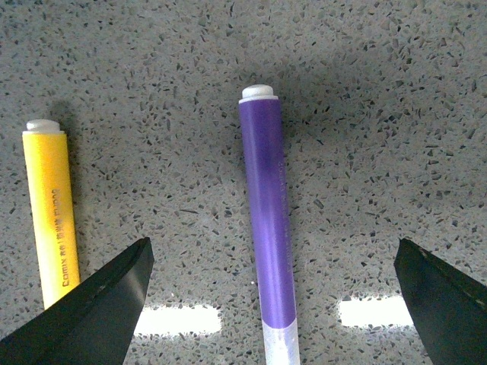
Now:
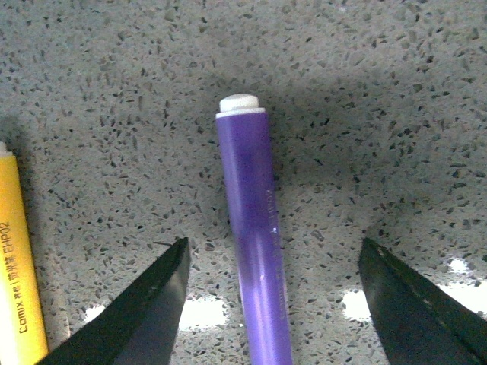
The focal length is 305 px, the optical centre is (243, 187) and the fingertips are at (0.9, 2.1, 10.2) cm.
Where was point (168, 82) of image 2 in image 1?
[199, 75]
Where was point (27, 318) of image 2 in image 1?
[69, 274]
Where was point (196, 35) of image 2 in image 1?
[223, 38]
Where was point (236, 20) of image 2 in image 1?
[256, 26]
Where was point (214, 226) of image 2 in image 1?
[232, 196]
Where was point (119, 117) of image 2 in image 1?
[156, 103]
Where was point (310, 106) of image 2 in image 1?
[314, 96]
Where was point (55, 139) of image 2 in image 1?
[100, 121]
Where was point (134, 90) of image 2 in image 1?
[170, 81]
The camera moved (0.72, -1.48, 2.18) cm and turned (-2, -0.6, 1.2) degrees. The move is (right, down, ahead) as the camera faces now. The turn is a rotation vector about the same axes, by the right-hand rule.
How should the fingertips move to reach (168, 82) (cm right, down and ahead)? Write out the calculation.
Match in image 1: (199, 75)
Lens distortion: small
With the camera's turn undone = (199, 75) rotated by (2, 0.6, -1.2) degrees = (199, 64)
Parallax in x = 199 − 168 = 31 px
Pixels from centre = 199 − 243 = -44 px
Depth = (focal length × move right − pixels from centre × move ahead) ÷ parallax = (305 × 0.72 − (-44) × 2.18) ÷ 31 = (219.6 − (-95.92)) ÷ 31 = 315.52 ÷ 31 = 10.2 cm
Right of the camera = (x − centre x) × depth ÷ focal length = (168 − 243) × 10.2 ÷ 305 = -2.5 cm
Down from the camera = (y − centre y) × depth ÷ focal length = (82 − 187) × 10.2 ÷ 305 = -3.5 cm
From the fingertips = (right, down, depth) − fingertips = (-2.5, -3.5, 10.2) − (0.9, 2.1, 10.2) = (-3.4, -5.6, 0.0) cm
If I closed now, would that point be between the fingertips? no
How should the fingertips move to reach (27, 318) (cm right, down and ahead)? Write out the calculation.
Match in image 1: (69, 274)
Lens distortion: small
With the camera's turn undone = (69, 274) rotated by (2, 0.6, -1.2) degrees = (77, 266)
Parallax in y = 266 − 318 = -52 px
Pixels from centre = 266 − 187 = 79 px
Depth = (focal length × move down − pixels from centre × move ahead) ÷ parallax = (305 × (-1.48) − 79 × 2.18) ÷ (-52) = (-451.4 − 172.22) ÷ (-52) = -623.62 ÷ (-52) = 12.0 cm
Right of the camera ≈ -8.6 cm
Down from the camera ≈ 5.3 cm
From the fingertips = (right, down, depth) − fingertips = (-8.6, 5.3, 12.0) − (0.9, 2.1, 10.2) = (-9.5, 3.2, 1.8) cm
If I closed now, would that point be between the fingertips? no
